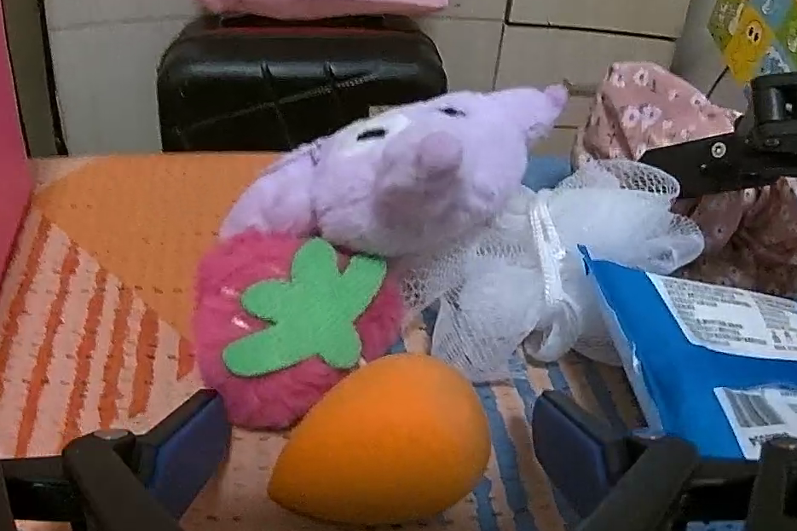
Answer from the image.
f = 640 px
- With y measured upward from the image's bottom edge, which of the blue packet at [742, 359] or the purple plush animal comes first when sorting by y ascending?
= the blue packet
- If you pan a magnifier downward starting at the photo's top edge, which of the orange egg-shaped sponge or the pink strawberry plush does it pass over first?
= the pink strawberry plush
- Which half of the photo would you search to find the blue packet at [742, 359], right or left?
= right
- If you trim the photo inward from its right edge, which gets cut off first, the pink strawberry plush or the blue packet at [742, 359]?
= the blue packet
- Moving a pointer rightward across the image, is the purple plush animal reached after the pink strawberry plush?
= yes
